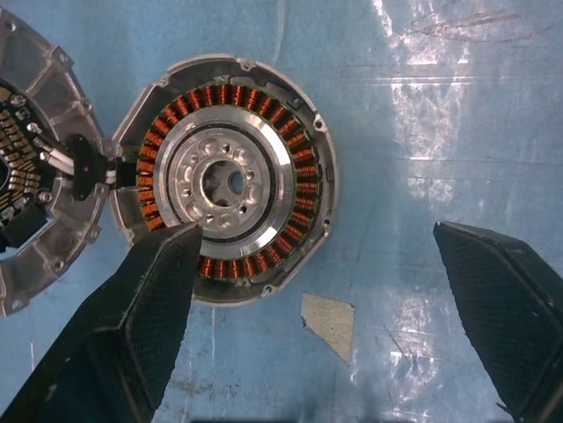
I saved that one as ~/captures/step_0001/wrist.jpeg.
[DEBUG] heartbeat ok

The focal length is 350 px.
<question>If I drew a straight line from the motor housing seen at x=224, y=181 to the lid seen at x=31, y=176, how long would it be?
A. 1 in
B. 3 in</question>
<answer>B. 3 in</answer>
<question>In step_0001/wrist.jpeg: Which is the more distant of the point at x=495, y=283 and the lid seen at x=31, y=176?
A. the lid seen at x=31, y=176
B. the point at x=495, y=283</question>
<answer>A. the lid seen at x=31, y=176</answer>
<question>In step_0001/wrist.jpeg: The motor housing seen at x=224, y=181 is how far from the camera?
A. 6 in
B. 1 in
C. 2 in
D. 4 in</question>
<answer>A. 6 in</answer>
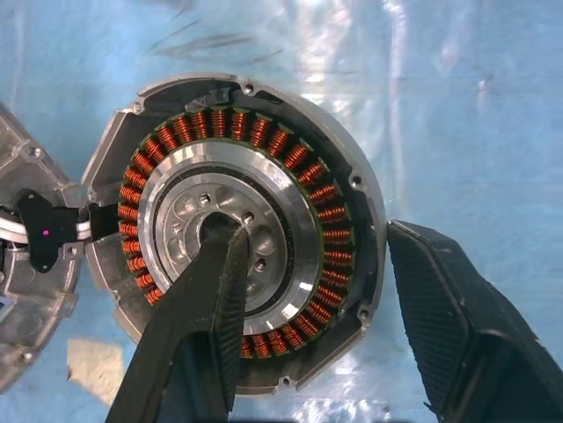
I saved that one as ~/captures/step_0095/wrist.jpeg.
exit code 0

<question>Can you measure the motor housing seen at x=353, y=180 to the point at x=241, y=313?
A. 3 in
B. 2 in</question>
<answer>B. 2 in</answer>
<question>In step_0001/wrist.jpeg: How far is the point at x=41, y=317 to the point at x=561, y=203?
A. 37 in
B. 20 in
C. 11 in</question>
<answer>C. 11 in</answer>
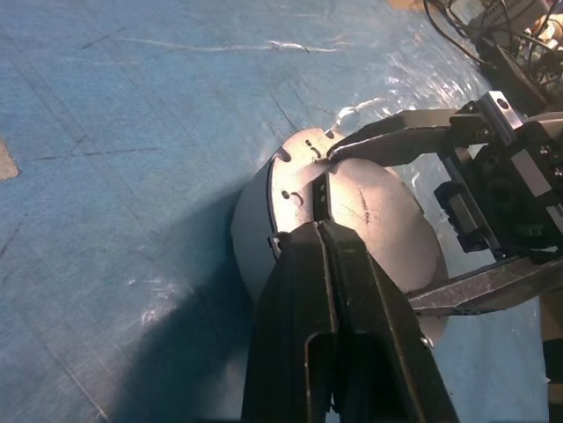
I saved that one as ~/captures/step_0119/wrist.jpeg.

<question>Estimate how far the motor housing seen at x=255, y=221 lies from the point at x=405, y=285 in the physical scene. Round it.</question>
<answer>2 in.</answer>
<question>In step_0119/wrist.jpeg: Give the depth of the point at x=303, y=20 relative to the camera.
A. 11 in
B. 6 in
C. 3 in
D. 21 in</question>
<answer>A. 11 in</answer>
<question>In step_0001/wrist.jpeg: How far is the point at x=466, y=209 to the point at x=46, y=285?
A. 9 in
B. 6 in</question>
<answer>B. 6 in</answer>
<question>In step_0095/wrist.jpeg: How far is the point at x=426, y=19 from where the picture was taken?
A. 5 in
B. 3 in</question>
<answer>A. 5 in</answer>
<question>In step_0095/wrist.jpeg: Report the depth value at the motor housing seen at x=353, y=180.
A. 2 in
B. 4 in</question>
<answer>B. 4 in</answer>
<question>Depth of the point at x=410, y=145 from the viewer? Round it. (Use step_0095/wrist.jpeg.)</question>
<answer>5 in.</answer>
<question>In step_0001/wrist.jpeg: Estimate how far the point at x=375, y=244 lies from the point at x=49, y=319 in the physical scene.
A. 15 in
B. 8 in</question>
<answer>B. 8 in</answer>
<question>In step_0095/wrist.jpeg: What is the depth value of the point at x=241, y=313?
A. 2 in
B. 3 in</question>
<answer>B. 3 in</answer>
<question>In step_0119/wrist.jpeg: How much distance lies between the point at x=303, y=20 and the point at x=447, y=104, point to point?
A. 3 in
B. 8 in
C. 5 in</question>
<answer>B. 8 in</answer>
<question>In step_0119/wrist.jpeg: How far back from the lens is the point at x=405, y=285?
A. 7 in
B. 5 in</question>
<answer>B. 5 in</answer>
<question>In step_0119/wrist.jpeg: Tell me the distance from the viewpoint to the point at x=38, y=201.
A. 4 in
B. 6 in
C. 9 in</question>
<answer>A. 4 in</answer>
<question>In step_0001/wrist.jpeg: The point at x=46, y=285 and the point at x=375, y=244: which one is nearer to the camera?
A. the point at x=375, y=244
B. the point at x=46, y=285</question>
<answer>B. the point at x=46, y=285</answer>
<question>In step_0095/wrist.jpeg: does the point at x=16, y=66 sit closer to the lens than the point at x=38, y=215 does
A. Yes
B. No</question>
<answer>B. No</answer>
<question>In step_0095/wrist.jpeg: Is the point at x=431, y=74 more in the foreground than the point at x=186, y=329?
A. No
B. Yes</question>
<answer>A. No</answer>
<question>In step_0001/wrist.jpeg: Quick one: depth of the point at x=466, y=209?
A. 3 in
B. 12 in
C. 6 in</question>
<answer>C. 6 in</answer>
